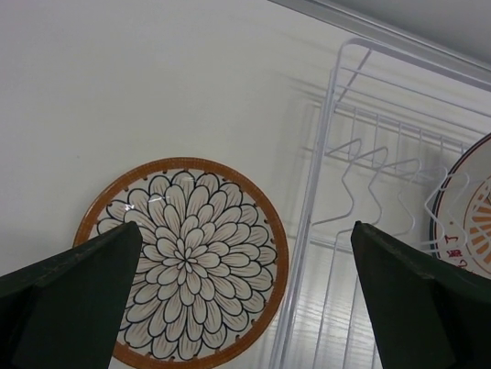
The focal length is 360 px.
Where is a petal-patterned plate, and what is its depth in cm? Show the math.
Pixel: (211, 280)
Edge pixels: (153, 161), (223, 362)
Size in the image = sqrt((223 - 153)^2 + (362 - 161)^2) = 213 px
Physical size: about 20.5 cm
Depth = focal length * physical size / size in the image = 360 * 20.5 / 213 = 34.6 cm
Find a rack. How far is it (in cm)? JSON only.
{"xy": [399, 117], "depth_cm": 48.4}
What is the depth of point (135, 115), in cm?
41.3
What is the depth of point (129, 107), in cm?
41.5
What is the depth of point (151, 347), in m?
0.330
